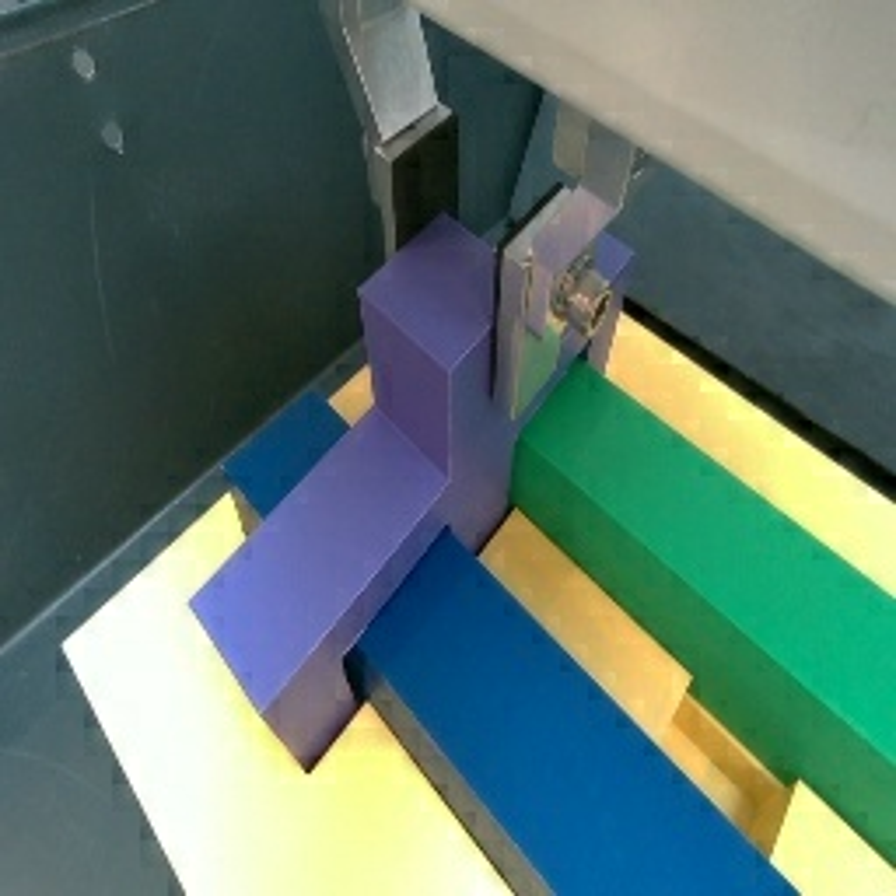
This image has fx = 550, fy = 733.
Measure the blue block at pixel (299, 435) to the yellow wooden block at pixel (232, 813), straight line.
Close to 8.4 cm.
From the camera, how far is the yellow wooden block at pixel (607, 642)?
The camera is 17.3 cm from the yellow wooden block at pixel (607, 642).
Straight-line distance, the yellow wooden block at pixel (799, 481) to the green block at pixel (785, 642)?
That's roughly 7.9 cm.
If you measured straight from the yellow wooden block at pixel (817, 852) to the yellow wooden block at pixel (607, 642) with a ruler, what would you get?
About 6.6 cm apart.
